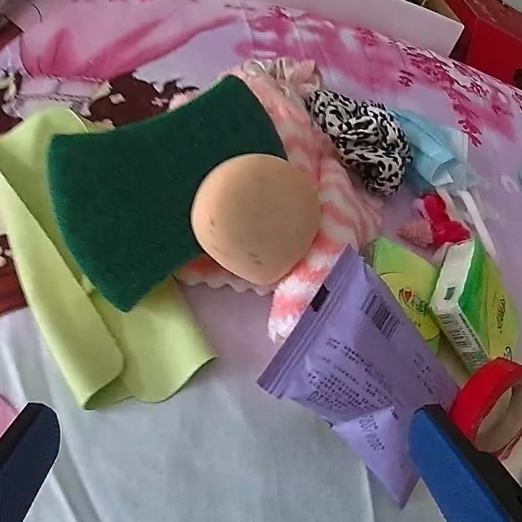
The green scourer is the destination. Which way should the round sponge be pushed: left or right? left
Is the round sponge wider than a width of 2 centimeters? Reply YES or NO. YES
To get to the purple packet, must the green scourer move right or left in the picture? right
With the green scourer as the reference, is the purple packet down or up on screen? down
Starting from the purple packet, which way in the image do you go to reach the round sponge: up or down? up
